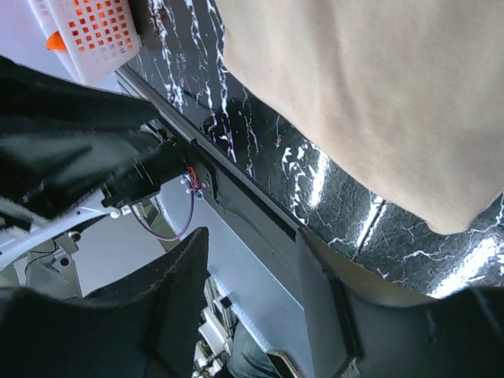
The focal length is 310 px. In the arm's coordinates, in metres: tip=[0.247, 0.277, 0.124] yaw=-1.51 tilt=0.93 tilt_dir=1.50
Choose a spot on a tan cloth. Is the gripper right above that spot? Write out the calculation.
Tan cloth: pixel (390, 84)
Spot straight below the gripper: (361, 166)
Offset right in the image: about -0.001 m
Offset up in the image: about 0.049 m
Image right, in the arm's axes = (cos(yaw), sin(yaw)) = (cos(-1.51), sin(-1.51)) = (0.061, -0.998)
Image up, in the arm's axes = (-sin(yaw), cos(yaw)) = (0.998, 0.061)
Move = offset right * image right + offset up * image up = -0.001 * (0.061, -0.998) + 0.049 * (0.998, 0.061) = (0.049, 0.004) m
Target = tip + move = (0.247, 0.277) + (0.049, 0.004) = (0.296, 0.281) m
Distance to move = sqrt(0.049^2 + 0.004^2) = 0.049 m
Lined up (within 0.02 m)? 0.049 >= 0.02, so no
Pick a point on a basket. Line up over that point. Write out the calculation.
Basket: pixel (97, 29)
Spot straight below the gripper: (361, 166)
Offset right in the image: about -0.399 m
Offset up in the image: about -0.005 m, after correcting for the viewing angle (in raw pixels, the point is above the landing spot)
Image right, in the arm's axes = (cos(yaw), sin(yaw)) = (cos(-1.51), sin(-1.51)) = (0.061, -0.998)
Image up, in the arm's axes = (-sin(yaw), cos(yaw)) = (0.998, 0.061)
Move = offset right * image right + offset up * image up = -0.399 * (0.061, -0.998) + (-0.005) * (0.998, 0.061) = (-0.029, 0.398) m
Target = tip + move = (0.247, 0.277) + (-0.029, 0.398) = (0.218, 0.675) m
Distance to move = sqrt((-0.029)^2 + 0.398^2) = 0.399 m
Already lined up (within 0.02 m)? 0.399 >= 0.02, so no
